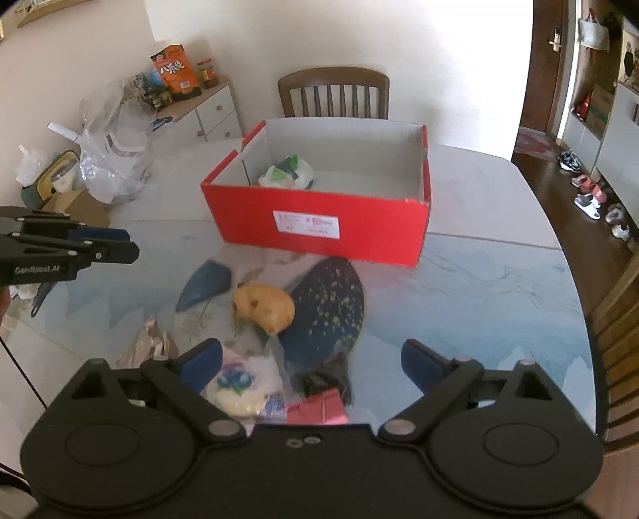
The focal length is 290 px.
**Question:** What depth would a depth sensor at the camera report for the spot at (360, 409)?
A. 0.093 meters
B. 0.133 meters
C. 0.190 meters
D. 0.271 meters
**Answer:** D. 0.271 meters

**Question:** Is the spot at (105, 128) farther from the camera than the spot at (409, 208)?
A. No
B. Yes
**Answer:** B. Yes

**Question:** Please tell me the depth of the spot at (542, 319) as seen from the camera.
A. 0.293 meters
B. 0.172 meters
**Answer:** A. 0.293 meters

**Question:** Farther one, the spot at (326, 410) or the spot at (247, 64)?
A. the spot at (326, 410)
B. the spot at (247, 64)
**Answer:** B. the spot at (247, 64)

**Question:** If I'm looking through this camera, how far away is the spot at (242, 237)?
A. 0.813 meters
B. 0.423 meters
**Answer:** B. 0.423 meters

